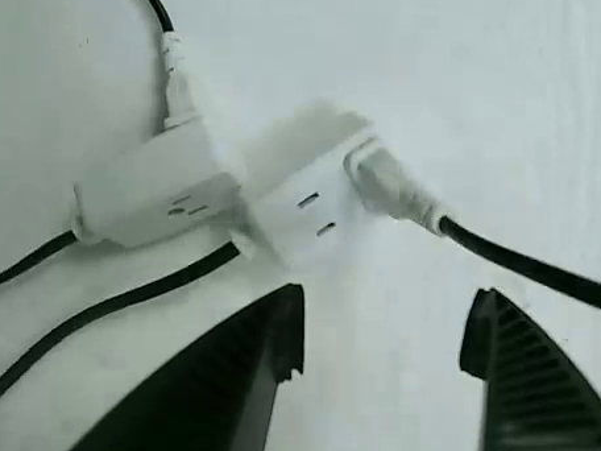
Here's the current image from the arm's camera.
Query: the depth at the corded plug at x=388, y=187 in inches?
Result: 7.3 in
Query: What distance separates point x=223, y=241 from the camera in inches?
Result: 8.3 in
Query: Find the distance between point x=193, y=160 and the camera. [inches]
Result: 7.0 in
Query: Guess how far point x=166, y=77 is from the lens. [inches]
Result: 8.5 in
Query: How far into the scene is point x=194, y=33, counting from the camera in inches?
Result: 8.5 in
